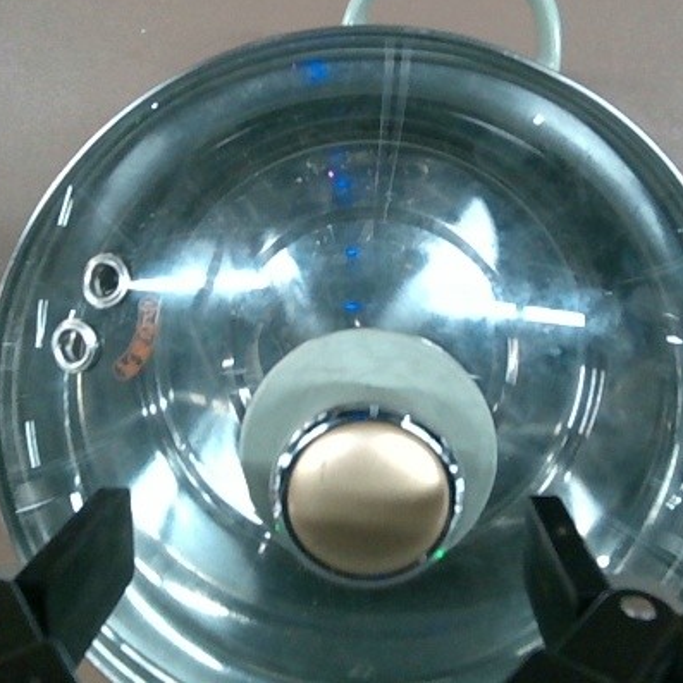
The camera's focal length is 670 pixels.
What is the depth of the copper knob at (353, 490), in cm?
14.9
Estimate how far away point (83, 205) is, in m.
0.202
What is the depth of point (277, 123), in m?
0.215
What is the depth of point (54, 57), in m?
0.325
